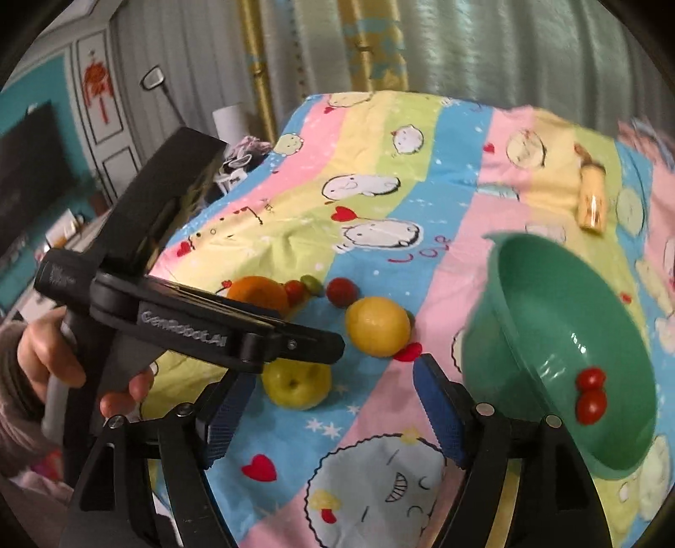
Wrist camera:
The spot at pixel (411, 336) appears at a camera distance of 23.4 cm.
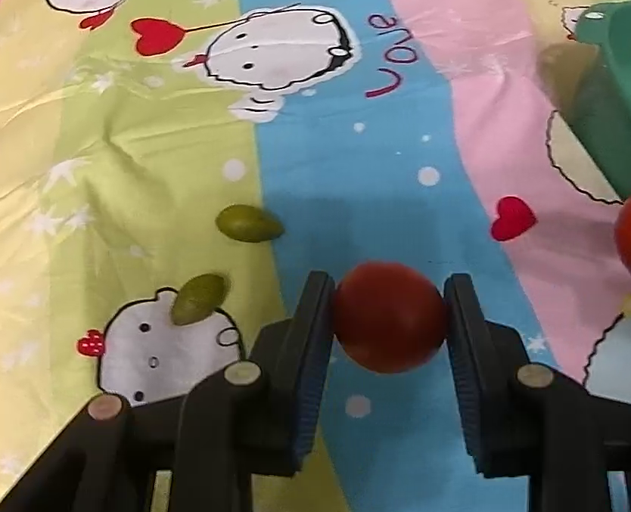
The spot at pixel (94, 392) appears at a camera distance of 17.0 cm.
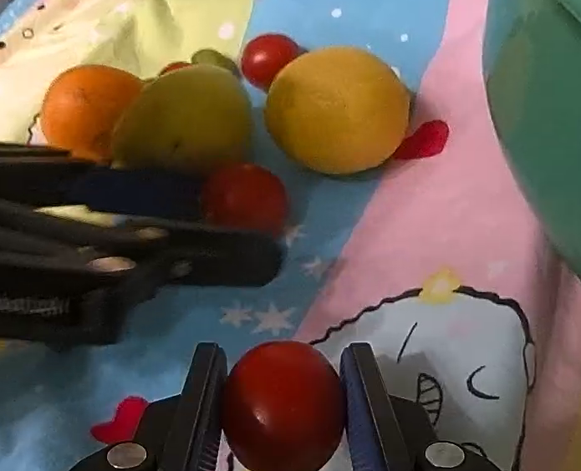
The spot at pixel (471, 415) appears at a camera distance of 11.3 cm.
